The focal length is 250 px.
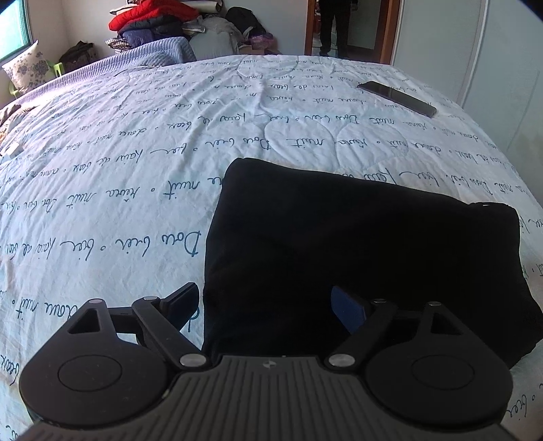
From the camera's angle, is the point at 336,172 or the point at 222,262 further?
the point at 336,172

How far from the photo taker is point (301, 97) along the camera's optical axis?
0.37 metres

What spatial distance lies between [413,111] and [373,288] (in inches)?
14.92

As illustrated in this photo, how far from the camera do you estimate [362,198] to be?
0.20m

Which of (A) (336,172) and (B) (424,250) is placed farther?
(A) (336,172)

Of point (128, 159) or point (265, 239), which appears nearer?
point (265, 239)

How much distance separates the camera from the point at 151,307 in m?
0.09

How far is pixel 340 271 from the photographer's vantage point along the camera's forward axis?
16.1 centimetres

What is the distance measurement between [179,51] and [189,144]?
2.930ft

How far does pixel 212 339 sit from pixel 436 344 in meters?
0.11

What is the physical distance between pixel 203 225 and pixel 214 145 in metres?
0.12

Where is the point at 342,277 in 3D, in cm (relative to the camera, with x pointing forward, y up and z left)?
(15.8, -3.3, -4.8)

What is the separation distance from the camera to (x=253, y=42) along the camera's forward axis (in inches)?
66.68

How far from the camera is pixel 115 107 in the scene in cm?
38.4

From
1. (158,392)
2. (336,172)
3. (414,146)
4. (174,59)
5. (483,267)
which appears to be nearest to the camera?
(158,392)

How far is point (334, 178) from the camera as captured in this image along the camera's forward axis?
0.21m

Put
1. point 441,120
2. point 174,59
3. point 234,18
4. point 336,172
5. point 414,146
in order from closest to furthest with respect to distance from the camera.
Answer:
point 336,172
point 414,146
point 441,120
point 174,59
point 234,18

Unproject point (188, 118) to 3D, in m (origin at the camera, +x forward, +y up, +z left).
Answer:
(0.327, 0.158, 0.117)

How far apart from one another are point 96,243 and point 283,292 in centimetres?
17.3

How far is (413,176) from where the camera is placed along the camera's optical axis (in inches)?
9.81

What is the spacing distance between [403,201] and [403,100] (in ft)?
1.11

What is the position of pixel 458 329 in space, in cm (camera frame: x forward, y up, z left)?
(6.6, -3.6, -6.8)

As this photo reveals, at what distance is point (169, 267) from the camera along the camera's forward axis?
0.590ft
